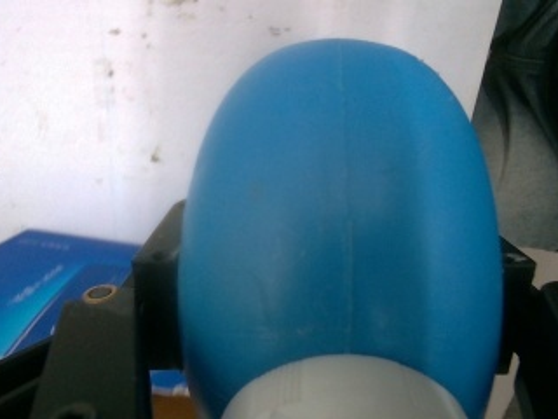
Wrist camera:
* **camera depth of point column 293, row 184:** 0.065 m.
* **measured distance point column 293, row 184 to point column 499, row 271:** 0.041 m.
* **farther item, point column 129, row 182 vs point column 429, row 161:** Point column 129, row 182.
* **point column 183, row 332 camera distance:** 0.072 m.
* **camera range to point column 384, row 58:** 0.075 m.
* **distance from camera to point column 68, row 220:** 0.355 m.
